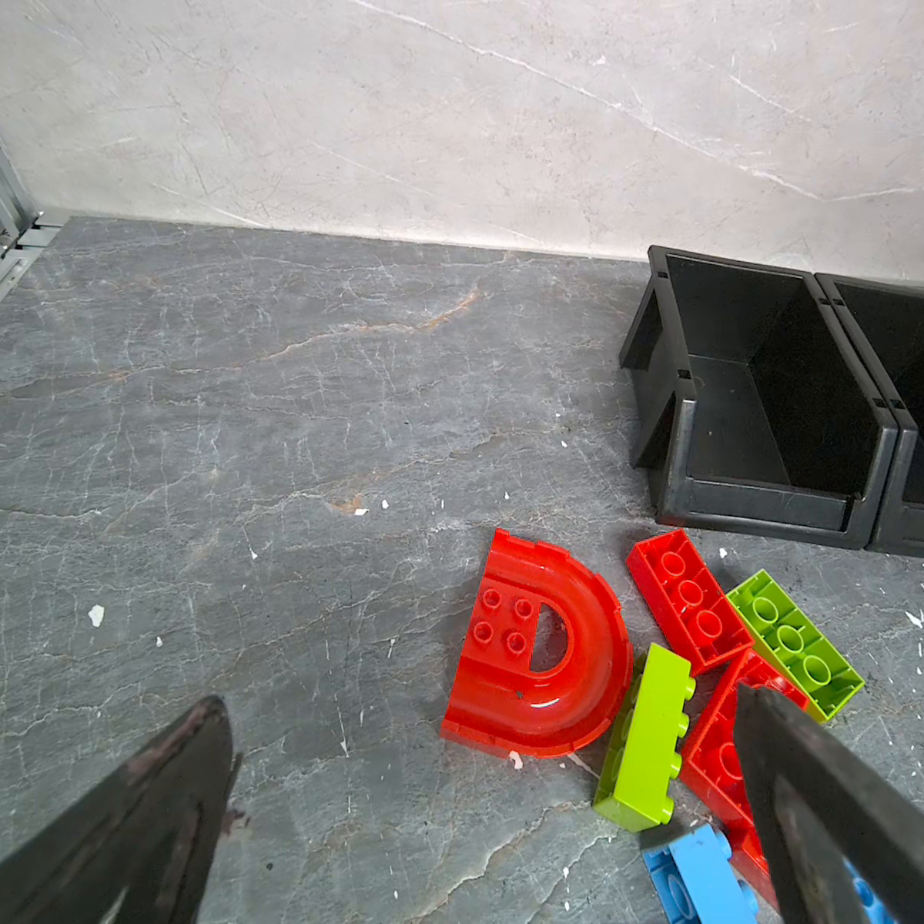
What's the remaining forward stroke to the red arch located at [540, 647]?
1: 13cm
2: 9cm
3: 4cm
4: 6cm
1

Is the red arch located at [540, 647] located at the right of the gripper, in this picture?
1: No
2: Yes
2

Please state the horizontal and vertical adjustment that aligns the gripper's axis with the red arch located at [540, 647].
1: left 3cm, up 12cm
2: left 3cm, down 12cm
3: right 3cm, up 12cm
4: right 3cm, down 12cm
4

